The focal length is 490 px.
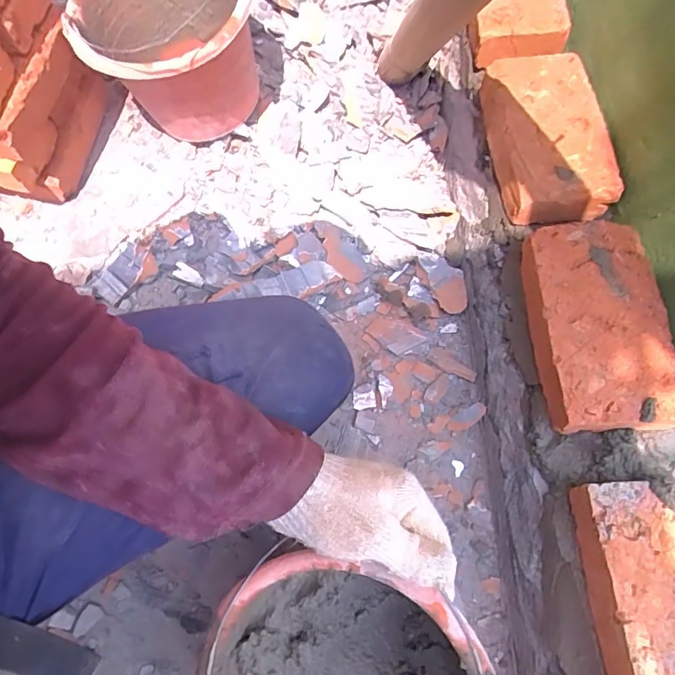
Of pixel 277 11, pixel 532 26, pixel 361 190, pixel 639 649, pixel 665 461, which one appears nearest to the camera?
pixel 639 649

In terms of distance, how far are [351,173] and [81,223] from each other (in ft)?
1.254

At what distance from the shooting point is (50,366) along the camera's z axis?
266mm

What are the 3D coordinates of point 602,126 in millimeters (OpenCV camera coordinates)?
(282, -224, 517)

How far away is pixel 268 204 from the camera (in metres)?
0.693

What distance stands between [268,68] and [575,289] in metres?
0.573

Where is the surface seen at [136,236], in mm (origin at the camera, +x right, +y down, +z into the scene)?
(-278, -140, 674)

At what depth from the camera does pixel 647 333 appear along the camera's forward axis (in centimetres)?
43.0

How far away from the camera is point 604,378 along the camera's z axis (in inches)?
16.53

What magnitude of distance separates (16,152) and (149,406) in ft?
1.539

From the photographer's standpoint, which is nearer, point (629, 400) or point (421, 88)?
point (629, 400)

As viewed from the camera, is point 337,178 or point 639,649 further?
point 337,178

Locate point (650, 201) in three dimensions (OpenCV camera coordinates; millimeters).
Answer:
(300, -130, 466)

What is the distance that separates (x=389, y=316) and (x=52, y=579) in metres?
0.443

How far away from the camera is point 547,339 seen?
0.450 meters

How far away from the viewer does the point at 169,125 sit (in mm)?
675

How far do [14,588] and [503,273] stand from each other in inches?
19.62

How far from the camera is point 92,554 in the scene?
0.318 metres

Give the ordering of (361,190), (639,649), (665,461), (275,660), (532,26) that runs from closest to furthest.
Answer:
(639,649) → (275,660) → (665,461) → (532,26) → (361,190)

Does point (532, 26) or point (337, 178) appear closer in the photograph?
point (532, 26)

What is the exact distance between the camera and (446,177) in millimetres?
687

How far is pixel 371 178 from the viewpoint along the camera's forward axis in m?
0.681

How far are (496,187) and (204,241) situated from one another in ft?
1.275
